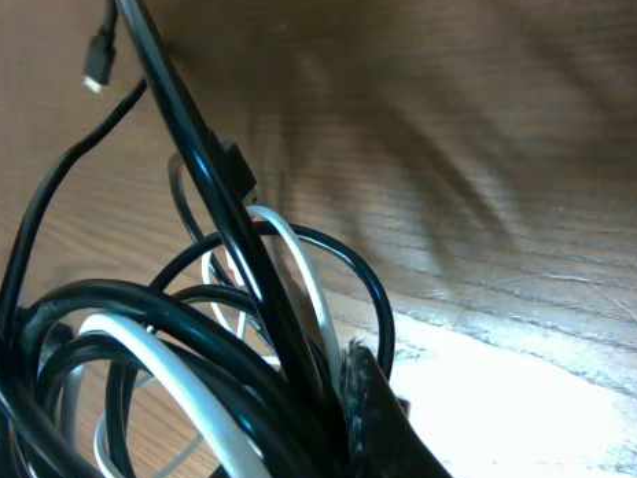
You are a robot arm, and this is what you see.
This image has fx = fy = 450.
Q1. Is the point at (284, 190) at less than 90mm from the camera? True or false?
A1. False.

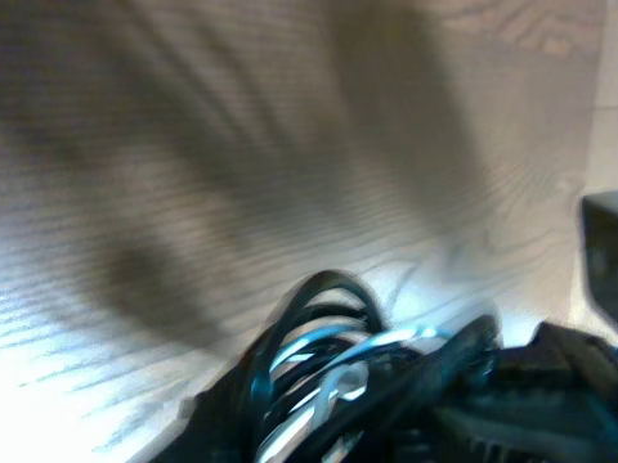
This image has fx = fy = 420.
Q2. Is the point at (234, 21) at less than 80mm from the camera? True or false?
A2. False.

